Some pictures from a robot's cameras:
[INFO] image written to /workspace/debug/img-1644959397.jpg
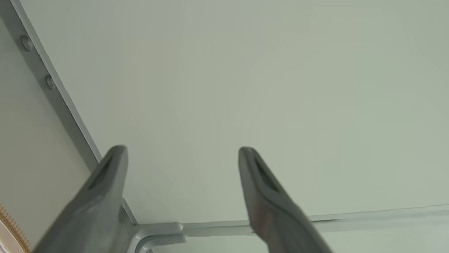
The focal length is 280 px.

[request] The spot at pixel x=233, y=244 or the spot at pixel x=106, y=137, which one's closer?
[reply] the spot at pixel x=106, y=137
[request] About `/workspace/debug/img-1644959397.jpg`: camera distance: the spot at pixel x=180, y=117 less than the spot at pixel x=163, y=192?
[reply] yes
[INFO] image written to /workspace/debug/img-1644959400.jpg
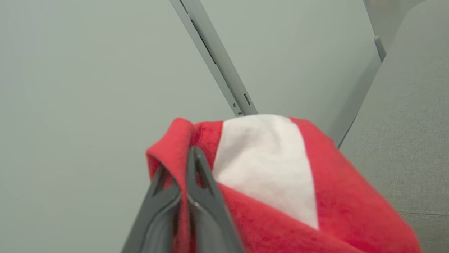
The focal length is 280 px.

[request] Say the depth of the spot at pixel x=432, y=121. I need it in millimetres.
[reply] approx. 556 mm
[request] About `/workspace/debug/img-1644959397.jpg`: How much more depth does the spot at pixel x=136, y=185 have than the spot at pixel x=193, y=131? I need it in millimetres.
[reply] approx. 109 mm
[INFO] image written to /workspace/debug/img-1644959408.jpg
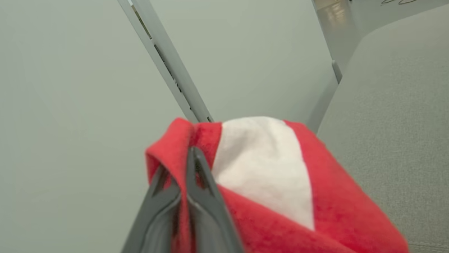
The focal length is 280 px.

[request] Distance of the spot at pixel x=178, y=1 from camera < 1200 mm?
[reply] yes
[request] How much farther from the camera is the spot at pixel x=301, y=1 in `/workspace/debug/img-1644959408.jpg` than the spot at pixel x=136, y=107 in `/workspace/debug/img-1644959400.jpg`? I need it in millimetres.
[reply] 751 mm
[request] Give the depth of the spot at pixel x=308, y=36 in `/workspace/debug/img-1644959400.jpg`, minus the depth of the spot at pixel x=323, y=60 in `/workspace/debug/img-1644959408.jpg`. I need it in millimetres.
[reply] -392 mm
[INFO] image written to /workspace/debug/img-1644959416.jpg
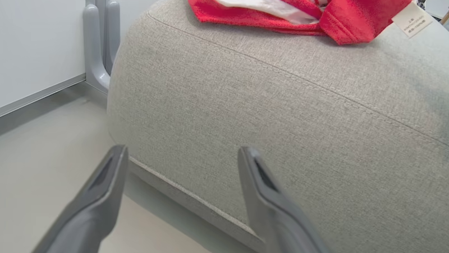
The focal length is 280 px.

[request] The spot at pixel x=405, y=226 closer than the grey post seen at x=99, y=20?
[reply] yes
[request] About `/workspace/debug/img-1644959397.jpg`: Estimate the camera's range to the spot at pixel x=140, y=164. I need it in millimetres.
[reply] approx. 766 mm
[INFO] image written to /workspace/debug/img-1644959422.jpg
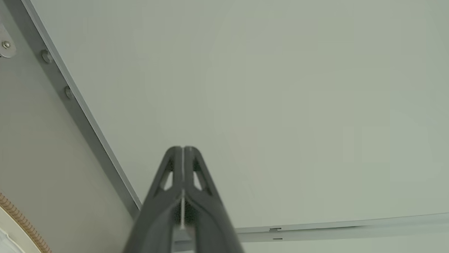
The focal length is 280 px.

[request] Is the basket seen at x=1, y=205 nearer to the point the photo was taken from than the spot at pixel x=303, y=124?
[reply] yes
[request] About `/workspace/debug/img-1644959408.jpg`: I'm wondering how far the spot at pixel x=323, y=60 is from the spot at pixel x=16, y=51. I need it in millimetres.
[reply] approx. 1316 mm
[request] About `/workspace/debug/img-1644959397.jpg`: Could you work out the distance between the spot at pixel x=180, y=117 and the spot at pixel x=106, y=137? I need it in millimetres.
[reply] approx. 222 mm
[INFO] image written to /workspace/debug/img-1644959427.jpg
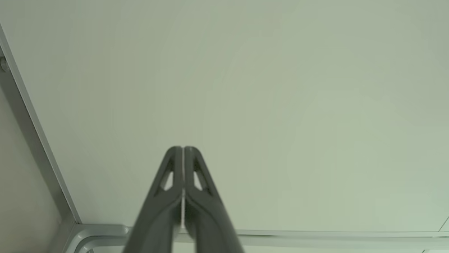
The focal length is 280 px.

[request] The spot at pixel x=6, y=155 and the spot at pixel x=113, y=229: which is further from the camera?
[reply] the spot at pixel x=113, y=229
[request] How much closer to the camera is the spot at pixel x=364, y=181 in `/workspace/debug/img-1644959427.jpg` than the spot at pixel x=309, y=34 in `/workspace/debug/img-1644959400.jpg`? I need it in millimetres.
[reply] 281 mm
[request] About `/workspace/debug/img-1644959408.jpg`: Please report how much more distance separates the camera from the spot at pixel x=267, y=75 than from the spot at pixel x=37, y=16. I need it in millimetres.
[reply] approx. 593 mm
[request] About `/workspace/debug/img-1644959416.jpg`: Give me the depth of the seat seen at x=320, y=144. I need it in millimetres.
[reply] approx. 304 mm
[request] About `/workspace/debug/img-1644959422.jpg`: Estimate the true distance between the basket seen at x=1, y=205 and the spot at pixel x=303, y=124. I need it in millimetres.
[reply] approx. 612 mm
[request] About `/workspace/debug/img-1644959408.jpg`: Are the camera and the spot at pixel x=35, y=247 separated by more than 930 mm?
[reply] no
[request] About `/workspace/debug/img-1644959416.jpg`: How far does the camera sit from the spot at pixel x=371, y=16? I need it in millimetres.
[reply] approx. 337 mm
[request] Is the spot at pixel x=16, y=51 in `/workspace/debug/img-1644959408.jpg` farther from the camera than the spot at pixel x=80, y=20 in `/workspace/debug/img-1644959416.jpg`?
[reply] no
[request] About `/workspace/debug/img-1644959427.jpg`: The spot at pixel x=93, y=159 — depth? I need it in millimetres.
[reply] approx. 698 mm
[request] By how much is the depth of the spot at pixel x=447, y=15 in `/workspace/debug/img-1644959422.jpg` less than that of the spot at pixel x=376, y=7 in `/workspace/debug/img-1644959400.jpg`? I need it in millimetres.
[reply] 2384 mm
